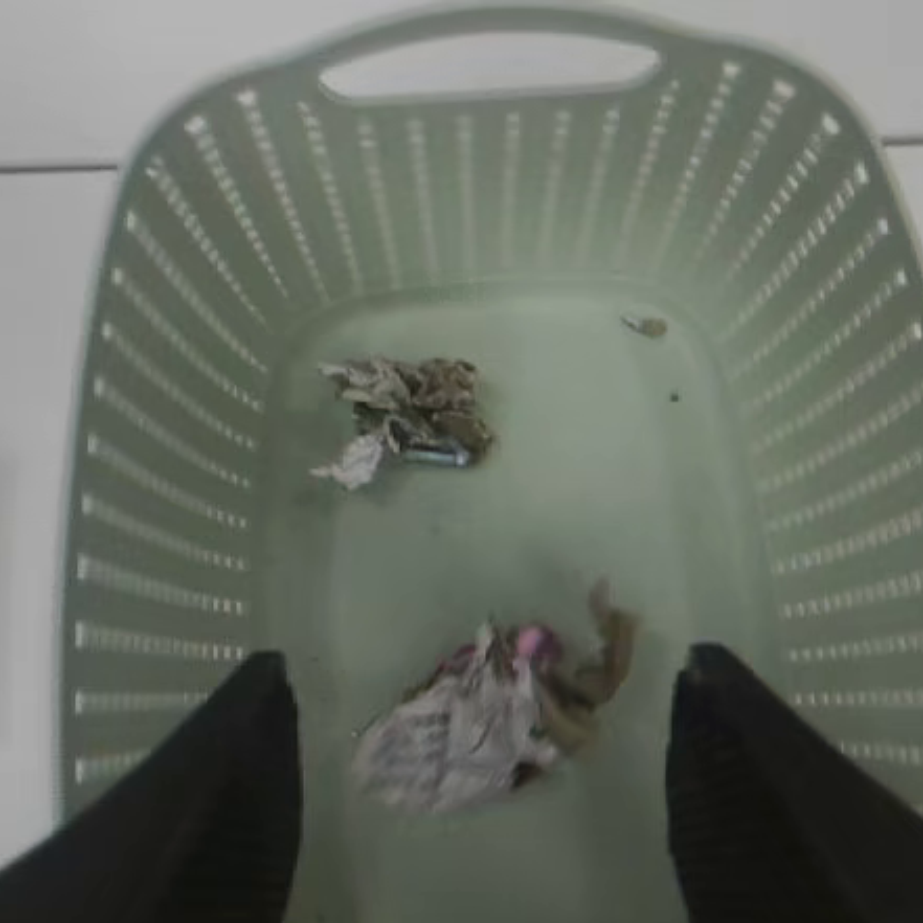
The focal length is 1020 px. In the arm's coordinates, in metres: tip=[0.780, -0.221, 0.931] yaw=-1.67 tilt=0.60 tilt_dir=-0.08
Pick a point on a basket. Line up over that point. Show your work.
Basket: at (762, 465)
Going straight down, the gripper lands at: (475, 661)
Gap right in the picture ≈ 0.072 m
Gap up in the picture ≈ 0.047 m
Picture right, in the arm's axes = (cos(yaw), sin(yaw)) = (cos(-1.67), sin(-1.67)) = (-0.099, -0.995)
Picture up, in the arm's axes = (-sin(yaw), cos(yaw)) = (0.995, -0.099)
Move = gap right · picture right + gap up · picture up = 0.072 · (-0.099, -0.995) + 0.047 · (0.995, -0.099) = (0.040, -0.076) m
Goal = tip + move = (0.780, -0.221) + (0.040, -0.076) = (0.820, -0.297) m
Distance to move = √(0.040² + (-0.076)²) = 0.086 m
Lined up already (within 0.02 m)? 0.086 ≥ 0.02, so no
